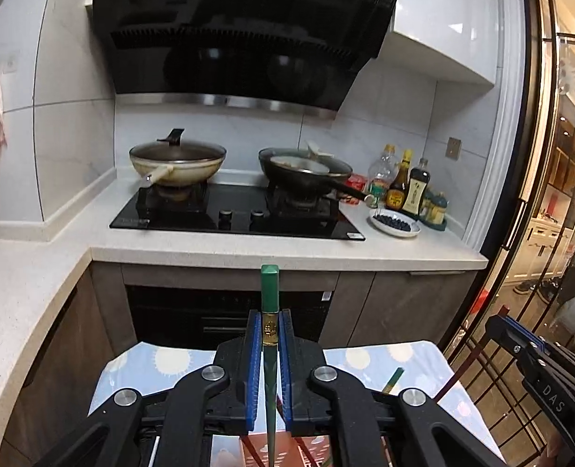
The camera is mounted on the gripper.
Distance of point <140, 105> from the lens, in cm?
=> 96.0 cm
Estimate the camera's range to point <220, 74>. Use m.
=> 0.889 m
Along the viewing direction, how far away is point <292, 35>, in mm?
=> 691 mm
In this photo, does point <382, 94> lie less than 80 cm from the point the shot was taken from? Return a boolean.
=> false
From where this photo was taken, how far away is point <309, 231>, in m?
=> 0.850 m
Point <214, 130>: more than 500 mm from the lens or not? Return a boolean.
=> true
